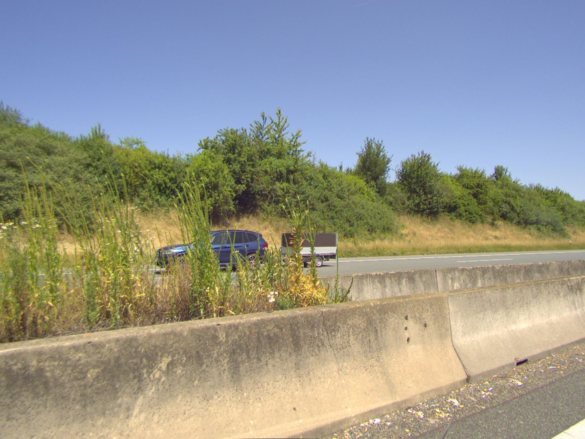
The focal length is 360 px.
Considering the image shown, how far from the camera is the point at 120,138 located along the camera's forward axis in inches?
1031

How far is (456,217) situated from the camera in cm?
4457

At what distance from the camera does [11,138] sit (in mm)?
21585

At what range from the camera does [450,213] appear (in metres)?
44.8

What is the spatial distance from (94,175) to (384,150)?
29.6 meters

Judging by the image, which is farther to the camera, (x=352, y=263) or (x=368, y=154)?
(x=368, y=154)

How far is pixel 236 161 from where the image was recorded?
29061 mm

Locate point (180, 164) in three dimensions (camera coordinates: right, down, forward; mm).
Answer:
(-8621, -4087, 27502)

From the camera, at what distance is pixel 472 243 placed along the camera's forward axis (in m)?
34.7

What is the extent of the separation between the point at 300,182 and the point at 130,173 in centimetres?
1397

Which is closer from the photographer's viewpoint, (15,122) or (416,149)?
(15,122)

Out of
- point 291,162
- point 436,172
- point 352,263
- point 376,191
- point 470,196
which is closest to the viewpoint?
point 352,263

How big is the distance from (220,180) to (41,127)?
46.2ft

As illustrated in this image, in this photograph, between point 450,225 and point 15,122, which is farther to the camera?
point 450,225

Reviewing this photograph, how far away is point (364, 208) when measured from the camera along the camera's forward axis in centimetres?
3420

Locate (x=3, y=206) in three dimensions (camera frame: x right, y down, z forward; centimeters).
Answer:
(-1607, -68, 1949)

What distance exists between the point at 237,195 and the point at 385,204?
1647cm

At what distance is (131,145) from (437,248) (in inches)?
1051

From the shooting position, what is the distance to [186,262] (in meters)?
2.70

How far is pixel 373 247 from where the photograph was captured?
28.0 m

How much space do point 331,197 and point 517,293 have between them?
28232mm

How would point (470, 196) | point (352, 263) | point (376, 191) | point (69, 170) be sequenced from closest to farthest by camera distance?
point (352, 263), point (69, 170), point (376, 191), point (470, 196)

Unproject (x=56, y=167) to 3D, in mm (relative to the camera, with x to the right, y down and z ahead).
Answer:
(-14734, -3147, 22041)
